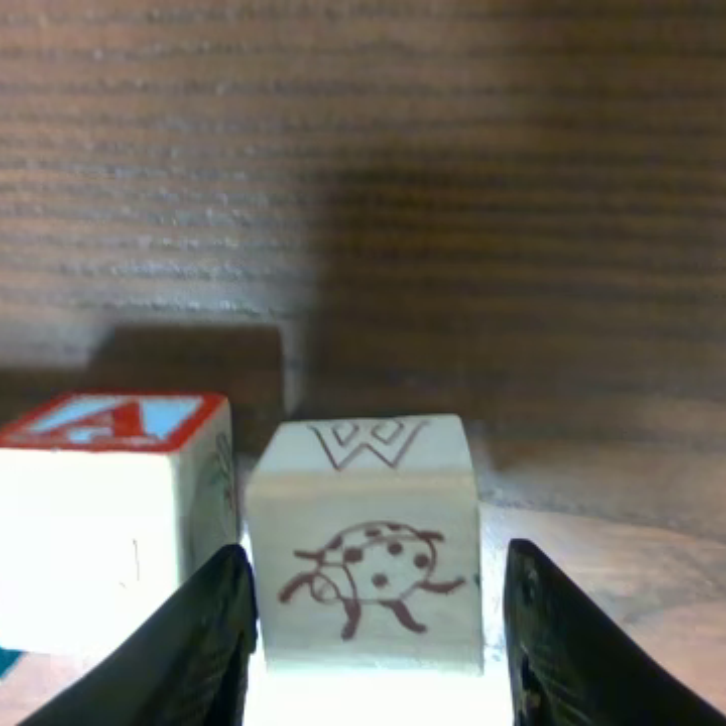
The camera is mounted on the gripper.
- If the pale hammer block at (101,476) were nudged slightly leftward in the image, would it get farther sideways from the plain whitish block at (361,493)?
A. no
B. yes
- B
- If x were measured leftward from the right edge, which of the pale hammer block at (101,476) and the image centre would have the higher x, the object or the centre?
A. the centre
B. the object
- B
